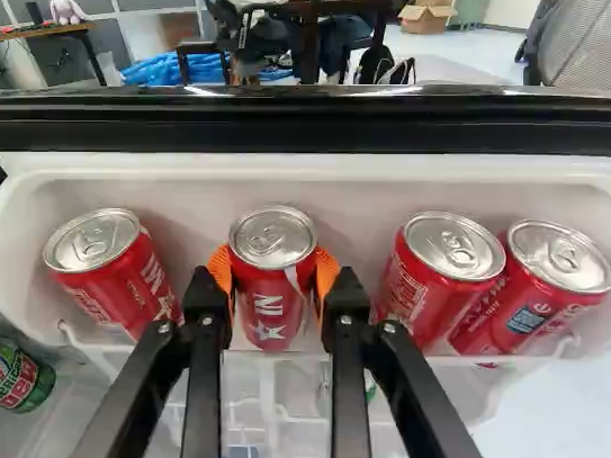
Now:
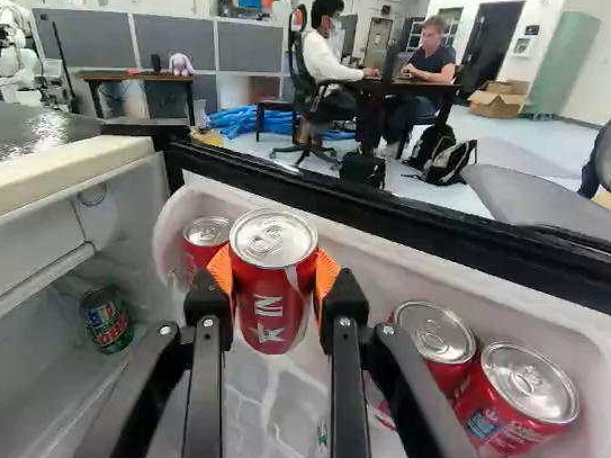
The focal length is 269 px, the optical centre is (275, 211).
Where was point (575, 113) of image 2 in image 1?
[498, 19]
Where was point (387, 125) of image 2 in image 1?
[325, 54]
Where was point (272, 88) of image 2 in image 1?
[191, 26]
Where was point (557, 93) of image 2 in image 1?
[480, 0]
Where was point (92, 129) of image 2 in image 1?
out of view
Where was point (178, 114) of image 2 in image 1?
[82, 75]
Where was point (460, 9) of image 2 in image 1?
out of view
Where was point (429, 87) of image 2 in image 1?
[361, 2]
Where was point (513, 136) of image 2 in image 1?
[444, 50]
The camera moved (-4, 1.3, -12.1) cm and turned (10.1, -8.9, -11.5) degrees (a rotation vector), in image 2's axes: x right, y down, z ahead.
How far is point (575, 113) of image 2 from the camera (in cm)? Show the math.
Match in image 1: (498, 19)
Lens distortion: too large to triangulate
Depth by eye ≈ 512.6 cm
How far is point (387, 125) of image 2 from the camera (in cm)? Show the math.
Match in image 1: (325, 54)
Lens distortion: small
Without the rotation = (325, 54) rotated by (-10.1, 8.9, 11.5) degrees = (389, 123)
Parallax in x = 389 − 387 = 2 px, too small to triangulate
Depth by eye ≈ 266.9 cm
